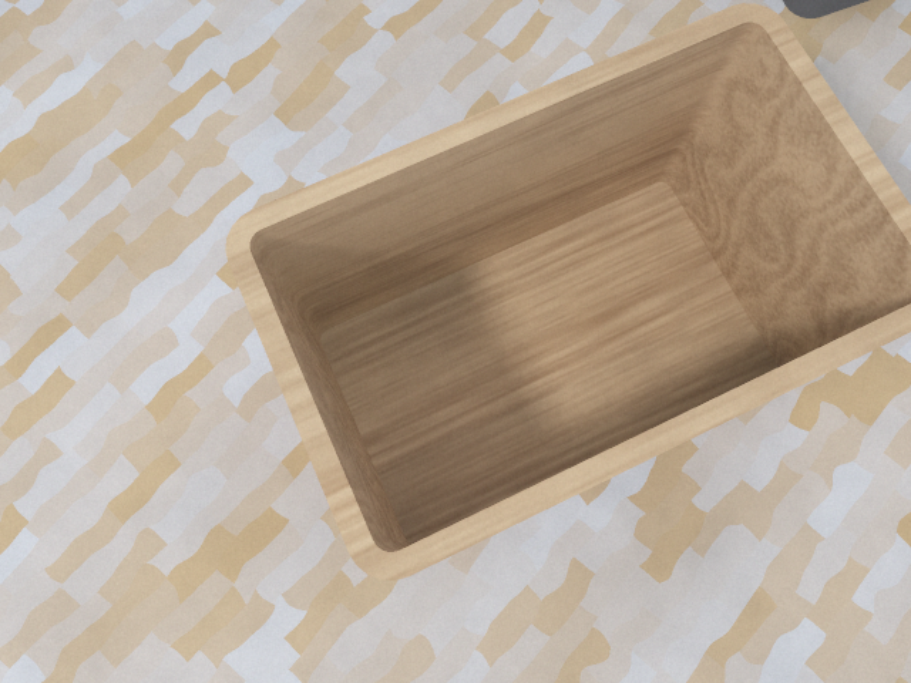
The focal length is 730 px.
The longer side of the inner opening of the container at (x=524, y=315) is 18.7 centimeters.
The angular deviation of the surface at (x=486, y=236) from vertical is 0 deg.
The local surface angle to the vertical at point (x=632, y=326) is 90 deg.
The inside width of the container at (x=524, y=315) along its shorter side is 10.8 centimeters.
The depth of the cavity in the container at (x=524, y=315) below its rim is 11.7 centimeters.
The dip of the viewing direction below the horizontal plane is 75 deg.
